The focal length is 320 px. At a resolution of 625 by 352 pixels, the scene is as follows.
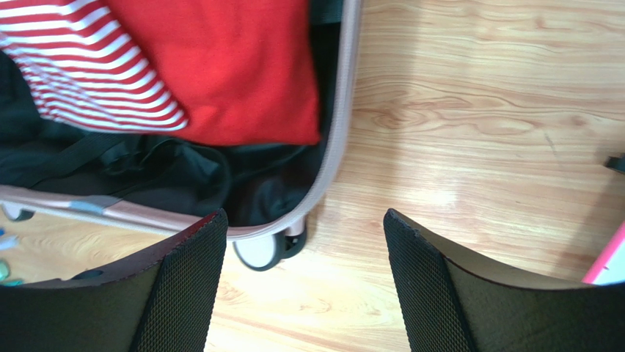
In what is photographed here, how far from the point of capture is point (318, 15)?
0.729ft

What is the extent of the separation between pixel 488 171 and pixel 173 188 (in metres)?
0.274

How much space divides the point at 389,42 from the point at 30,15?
10.32 inches

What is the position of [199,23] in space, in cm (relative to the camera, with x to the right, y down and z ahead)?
(-7.3, -10.1, 21.0)

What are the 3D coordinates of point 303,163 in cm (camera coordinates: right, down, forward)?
(-0.5, -0.9, 27.2)

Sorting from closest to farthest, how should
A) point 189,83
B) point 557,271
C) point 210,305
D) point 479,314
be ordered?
point 479,314, point 210,305, point 189,83, point 557,271

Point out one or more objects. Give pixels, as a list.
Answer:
- wheel (260, 250)

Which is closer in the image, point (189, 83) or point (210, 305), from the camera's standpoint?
point (210, 305)

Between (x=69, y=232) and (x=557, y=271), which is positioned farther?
(x=69, y=232)

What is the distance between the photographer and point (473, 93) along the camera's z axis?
265 millimetres

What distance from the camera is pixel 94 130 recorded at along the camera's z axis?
31.9cm

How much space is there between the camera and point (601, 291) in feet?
0.138

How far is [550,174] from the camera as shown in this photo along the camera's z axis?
0.259 metres

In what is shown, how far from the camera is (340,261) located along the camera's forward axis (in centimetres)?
31.5

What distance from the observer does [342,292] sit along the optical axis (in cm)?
32.0

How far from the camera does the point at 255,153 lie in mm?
298

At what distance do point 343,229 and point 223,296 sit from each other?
0.532 ft

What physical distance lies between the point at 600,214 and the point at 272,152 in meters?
0.278
